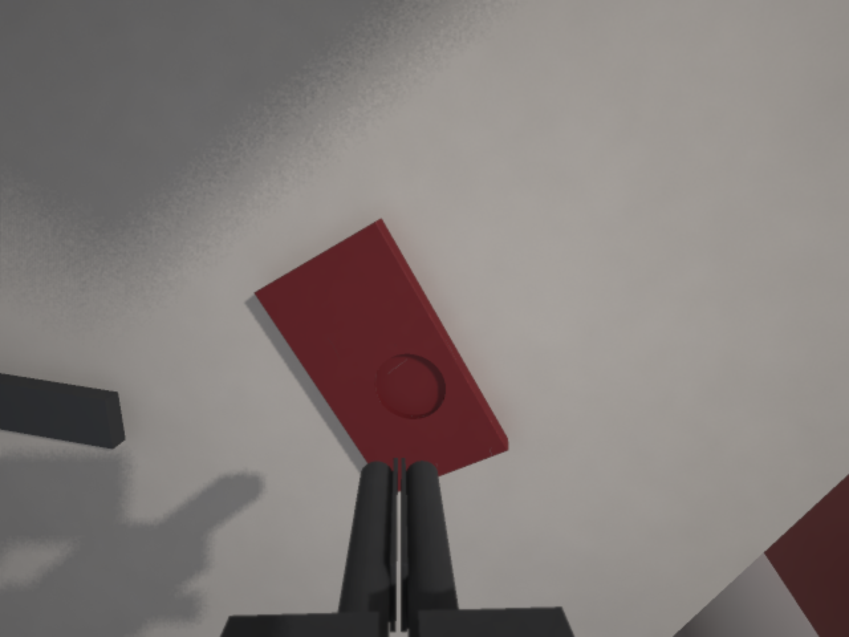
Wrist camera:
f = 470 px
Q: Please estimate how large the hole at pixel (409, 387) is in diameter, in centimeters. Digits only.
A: 2.8
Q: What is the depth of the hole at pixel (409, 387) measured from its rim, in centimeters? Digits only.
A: 0.3
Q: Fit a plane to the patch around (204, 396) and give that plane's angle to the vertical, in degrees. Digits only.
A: 90
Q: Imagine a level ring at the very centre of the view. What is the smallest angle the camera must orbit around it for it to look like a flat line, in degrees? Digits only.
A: 69
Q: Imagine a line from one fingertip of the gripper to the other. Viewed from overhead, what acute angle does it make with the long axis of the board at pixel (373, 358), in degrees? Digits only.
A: 59
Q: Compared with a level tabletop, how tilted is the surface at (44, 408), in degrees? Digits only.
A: 0
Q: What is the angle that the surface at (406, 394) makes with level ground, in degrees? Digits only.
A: 0
